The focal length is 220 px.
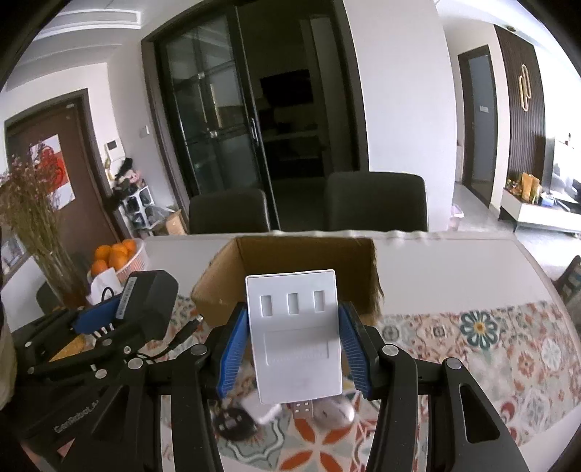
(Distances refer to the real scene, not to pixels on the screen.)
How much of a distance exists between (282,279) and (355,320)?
42 mm

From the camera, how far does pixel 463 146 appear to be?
7.916 ft

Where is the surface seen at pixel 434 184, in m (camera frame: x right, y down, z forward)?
(0.913, -0.426, 1.203)

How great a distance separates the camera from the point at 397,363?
6.5 centimetres

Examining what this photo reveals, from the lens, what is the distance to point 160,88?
1.227 m

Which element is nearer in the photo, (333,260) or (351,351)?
(351,351)

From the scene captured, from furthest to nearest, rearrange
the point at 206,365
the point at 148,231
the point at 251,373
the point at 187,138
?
the point at 148,231 > the point at 187,138 > the point at 251,373 > the point at 206,365

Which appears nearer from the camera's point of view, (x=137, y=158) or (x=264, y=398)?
(x=264, y=398)

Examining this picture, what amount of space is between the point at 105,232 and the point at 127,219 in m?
0.293

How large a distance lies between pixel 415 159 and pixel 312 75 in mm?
904

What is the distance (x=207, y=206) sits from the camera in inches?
31.48

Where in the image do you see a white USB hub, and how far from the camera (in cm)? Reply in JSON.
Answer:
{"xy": [296, 334], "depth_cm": 10.9}

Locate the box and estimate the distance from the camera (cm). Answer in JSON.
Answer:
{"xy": [291, 261], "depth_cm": 37.3}

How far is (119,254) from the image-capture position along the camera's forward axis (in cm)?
52.8

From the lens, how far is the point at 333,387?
107mm

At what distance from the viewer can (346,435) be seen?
0.213 m

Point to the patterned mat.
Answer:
(508,349)

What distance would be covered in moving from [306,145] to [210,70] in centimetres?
191.3

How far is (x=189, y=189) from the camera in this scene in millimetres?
1766

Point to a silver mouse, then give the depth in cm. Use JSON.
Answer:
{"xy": [336, 412], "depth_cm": 22.4}

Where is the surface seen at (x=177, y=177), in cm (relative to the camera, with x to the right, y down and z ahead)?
(-98.7, -62.4, 165.4)
